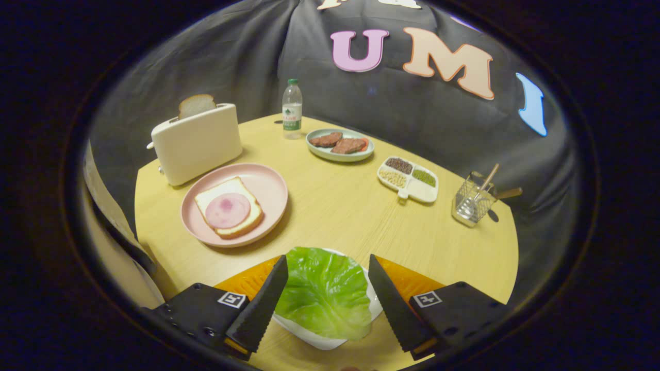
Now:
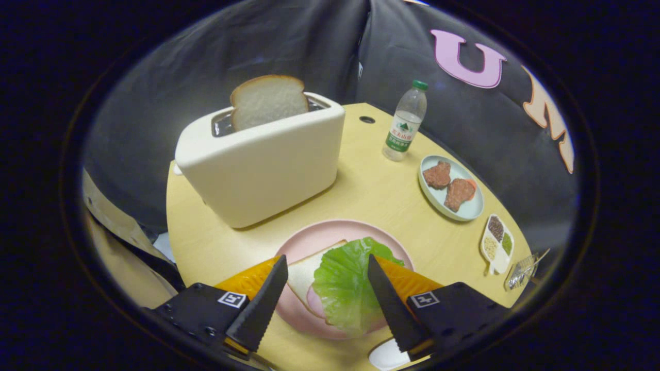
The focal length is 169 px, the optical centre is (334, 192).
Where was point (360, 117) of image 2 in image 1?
[274, 121]
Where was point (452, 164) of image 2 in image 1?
[346, 132]
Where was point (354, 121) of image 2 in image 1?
[269, 124]
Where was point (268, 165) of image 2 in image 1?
[197, 135]
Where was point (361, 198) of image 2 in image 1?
[261, 160]
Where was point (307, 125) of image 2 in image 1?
[213, 113]
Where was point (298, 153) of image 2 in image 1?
[211, 128]
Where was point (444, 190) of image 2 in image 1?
[333, 148]
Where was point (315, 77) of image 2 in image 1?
[243, 99]
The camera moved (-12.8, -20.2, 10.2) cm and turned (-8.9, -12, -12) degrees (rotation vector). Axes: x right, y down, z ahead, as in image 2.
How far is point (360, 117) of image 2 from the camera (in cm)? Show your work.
In image 1: (274, 121)
Lens distortion: too large to triangulate
Estimated depth ≈ 53.2 cm
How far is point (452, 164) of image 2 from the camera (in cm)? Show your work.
In image 1: (346, 132)
Lens distortion: too large to triangulate
Estimated depth ≈ 37.9 cm
